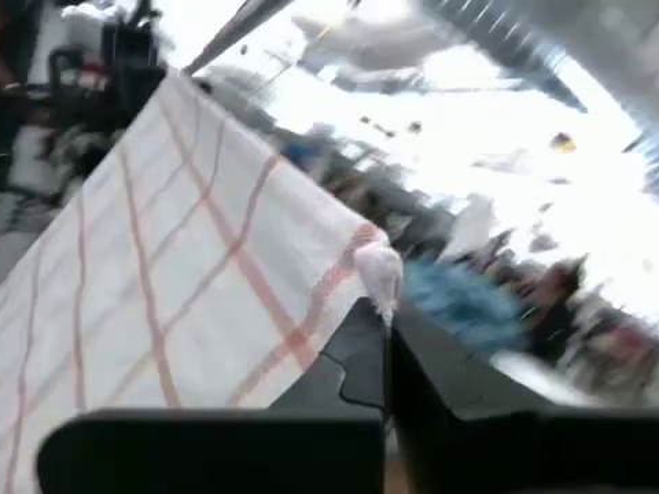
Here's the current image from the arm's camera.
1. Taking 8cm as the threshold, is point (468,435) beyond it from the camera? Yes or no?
no
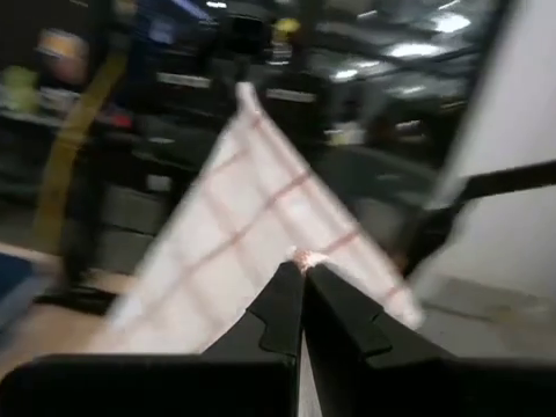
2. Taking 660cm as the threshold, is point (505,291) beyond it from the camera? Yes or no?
no
